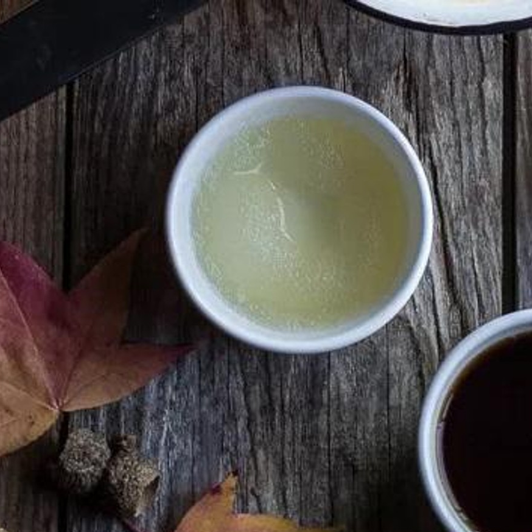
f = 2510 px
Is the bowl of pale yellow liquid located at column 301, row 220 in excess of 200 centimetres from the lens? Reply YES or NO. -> NO
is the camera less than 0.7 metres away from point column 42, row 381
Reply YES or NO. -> NO
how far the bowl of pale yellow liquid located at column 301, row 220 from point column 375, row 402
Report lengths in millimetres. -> Roughly 69 millimetres in a straight line.
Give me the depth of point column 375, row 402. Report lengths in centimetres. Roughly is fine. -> 86 centimetres from the camera.
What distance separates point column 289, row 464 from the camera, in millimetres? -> About 857 millimetres.
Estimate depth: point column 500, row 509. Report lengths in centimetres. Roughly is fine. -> About 83 centimetres.
